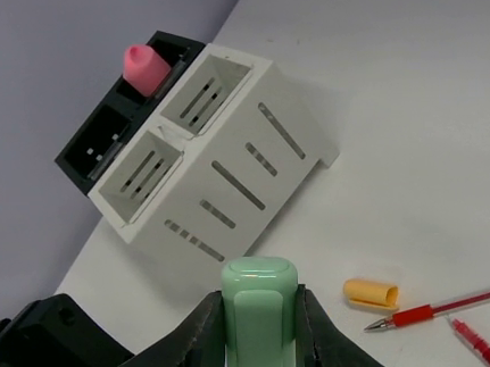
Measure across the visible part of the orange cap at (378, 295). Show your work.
True size ≈ 4.4 cm
Endpoints: (342, 290), (398, 298)
Apparent size = √((398 - 342)² + (298 - 290)²) = 57 px
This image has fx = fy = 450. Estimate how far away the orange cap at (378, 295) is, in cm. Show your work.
Depth = focal length · true size / apparent size = 450 · 4.4 / 57 = 34.7 cm
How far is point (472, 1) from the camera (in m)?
0.45
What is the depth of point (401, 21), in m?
0.49
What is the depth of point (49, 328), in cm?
16.9
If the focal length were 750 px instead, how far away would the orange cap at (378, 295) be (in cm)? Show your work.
Depth = focal length · true size / apparent size = 750 · 4.4 / 57 = 57.9 cm
